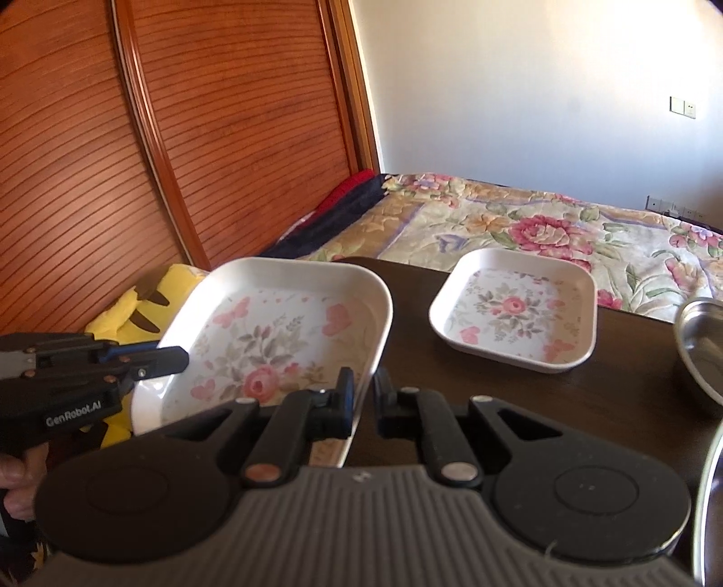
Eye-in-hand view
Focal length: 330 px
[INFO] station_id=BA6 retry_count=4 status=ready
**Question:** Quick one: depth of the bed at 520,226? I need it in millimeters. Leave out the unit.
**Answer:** 947

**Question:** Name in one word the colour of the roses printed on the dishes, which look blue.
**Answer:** Pink

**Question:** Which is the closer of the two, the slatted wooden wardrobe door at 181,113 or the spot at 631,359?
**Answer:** spot at 631,359

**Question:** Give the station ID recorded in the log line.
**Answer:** BA6

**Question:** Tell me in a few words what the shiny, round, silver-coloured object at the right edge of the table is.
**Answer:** A metal bowl

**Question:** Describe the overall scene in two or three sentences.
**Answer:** A black gripper is in the foreground, with a dark wooden table holding flower-patterned dishes and metal bowls beyond it. A second gripper at the left is by one of the dishes, with a hand visible below it. Behind the table are a floral bedspread, reddish-brown slatted wooden panels and a pale wall.

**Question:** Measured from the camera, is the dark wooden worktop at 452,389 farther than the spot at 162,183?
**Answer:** nope

